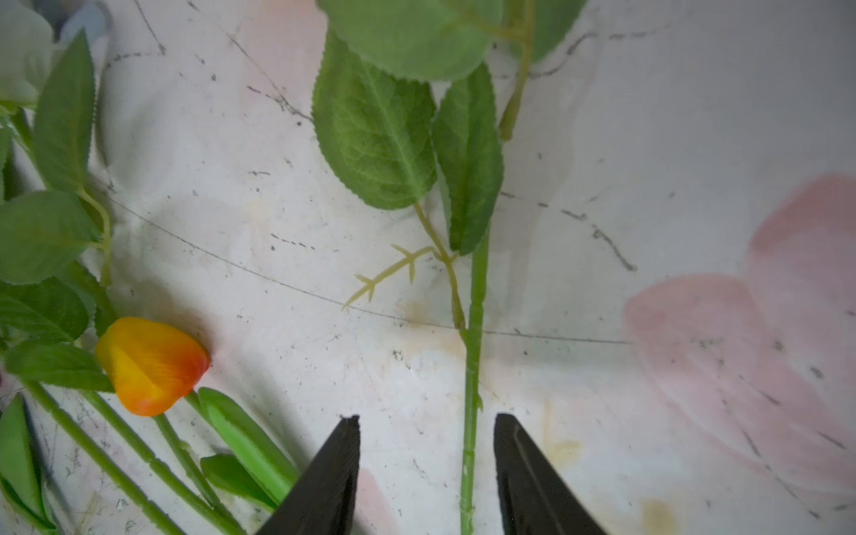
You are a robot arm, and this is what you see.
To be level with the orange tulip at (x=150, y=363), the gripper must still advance 3.6 centimetres.
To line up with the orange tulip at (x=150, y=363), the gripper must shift left.
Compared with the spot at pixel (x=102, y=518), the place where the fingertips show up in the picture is higher.
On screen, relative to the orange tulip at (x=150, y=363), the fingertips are lower.
